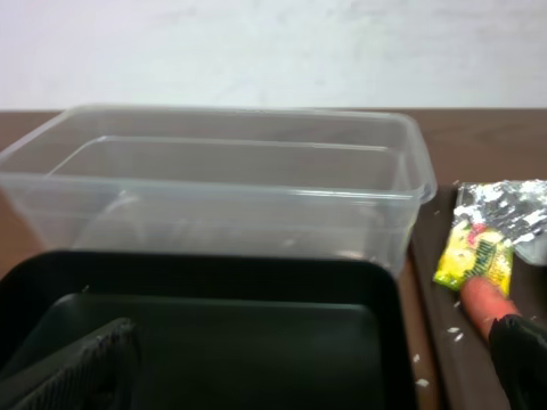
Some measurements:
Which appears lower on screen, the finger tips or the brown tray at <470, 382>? The brown tray at <470, 382> is lower in the image.
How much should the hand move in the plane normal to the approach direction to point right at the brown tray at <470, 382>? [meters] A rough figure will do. The alignment correction needed for the brown tray at <470, 382> in the gripper frame is 0.10 m to the right and 0.13 m down.
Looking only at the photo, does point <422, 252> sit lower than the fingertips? No.
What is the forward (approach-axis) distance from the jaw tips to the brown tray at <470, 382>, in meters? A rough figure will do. 0.09 m more.
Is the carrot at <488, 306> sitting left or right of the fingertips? Hmm, right.
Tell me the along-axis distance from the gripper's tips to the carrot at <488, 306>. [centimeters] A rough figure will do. 12 cm from the fingertips.
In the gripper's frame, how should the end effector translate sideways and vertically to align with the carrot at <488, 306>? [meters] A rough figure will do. To center the carrot at <488, 306> on the tool axis, the gripper moves 0.12 m to the right and 0.10 m down.
